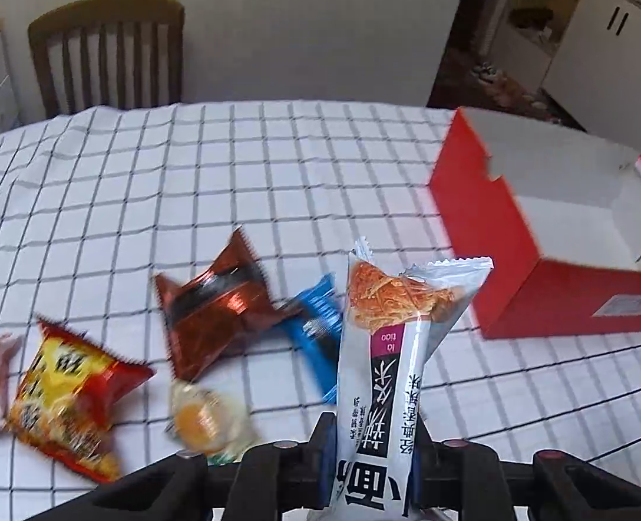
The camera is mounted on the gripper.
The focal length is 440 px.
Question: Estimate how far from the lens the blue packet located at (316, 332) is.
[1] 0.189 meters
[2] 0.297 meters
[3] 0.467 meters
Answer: [2] 0.297 meters

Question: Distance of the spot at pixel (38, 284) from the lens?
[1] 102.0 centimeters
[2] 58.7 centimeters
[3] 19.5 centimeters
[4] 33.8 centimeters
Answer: [4] 33.8 centimeters

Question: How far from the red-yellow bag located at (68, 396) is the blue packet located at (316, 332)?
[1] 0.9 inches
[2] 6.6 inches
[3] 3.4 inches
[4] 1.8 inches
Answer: [2] 6.6 inches

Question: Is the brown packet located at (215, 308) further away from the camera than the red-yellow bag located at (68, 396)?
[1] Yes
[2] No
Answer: [1] Yes

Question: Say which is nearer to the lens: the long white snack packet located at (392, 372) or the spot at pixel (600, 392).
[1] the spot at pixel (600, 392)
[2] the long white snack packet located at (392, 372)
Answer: [2] the long white snack packet located at (392, 372)

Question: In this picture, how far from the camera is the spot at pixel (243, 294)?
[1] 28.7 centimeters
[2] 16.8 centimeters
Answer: [1] 28.7 centimeters

